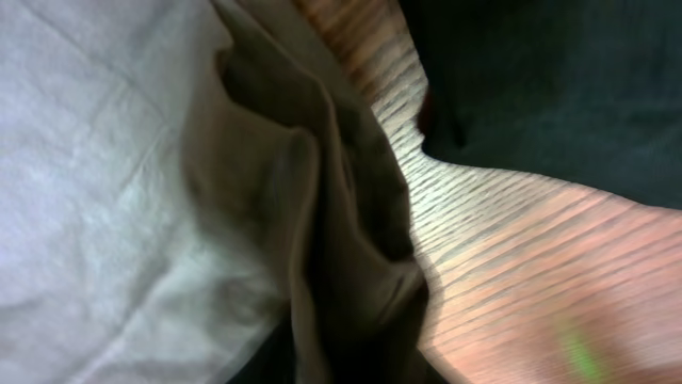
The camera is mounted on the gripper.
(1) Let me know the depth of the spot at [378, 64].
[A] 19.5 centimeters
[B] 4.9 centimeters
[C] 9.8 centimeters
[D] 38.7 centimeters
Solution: [C]
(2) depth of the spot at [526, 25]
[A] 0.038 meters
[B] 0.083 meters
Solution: [B]
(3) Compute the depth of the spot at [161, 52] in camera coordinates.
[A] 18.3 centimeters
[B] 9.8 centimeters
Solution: [B]
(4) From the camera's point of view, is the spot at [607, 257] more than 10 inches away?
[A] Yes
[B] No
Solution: [B]
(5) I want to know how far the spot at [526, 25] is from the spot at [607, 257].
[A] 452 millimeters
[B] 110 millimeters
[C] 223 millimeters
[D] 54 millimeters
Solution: [B]
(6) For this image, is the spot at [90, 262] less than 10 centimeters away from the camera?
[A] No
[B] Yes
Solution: [A]
